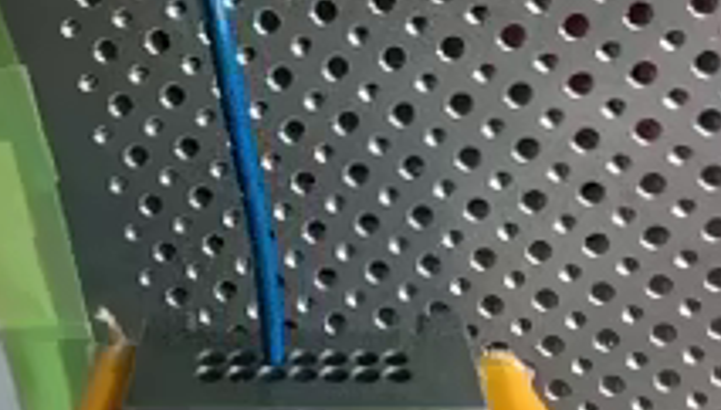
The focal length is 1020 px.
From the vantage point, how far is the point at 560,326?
1.286 ft

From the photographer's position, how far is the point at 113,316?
406 millimetres

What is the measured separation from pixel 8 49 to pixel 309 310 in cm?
14.9

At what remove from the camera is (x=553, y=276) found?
0.383 m

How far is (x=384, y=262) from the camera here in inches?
15.23

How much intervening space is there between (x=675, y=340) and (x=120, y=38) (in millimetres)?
233

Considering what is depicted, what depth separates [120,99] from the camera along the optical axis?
372 mm

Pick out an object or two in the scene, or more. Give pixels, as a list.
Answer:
- dark connector (299,391)
- blue cable (231,93)

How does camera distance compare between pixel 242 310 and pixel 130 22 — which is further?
pixel 242 310

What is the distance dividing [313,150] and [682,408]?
17.5 cm

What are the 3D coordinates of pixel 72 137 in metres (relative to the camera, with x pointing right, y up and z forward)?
(-0.107, 0.025, 0.375)

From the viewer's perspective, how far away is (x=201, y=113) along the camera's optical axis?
36.9 cm

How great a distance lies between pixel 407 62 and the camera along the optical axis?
35.5 cm

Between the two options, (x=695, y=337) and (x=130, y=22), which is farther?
(x=695, y=337)

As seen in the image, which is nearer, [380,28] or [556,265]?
[380,28]

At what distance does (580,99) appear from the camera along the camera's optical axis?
356 millimetres

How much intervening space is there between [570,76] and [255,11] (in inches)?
4.31

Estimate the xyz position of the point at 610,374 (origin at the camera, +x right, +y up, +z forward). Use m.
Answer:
(0.096, -0.065, 0.398)
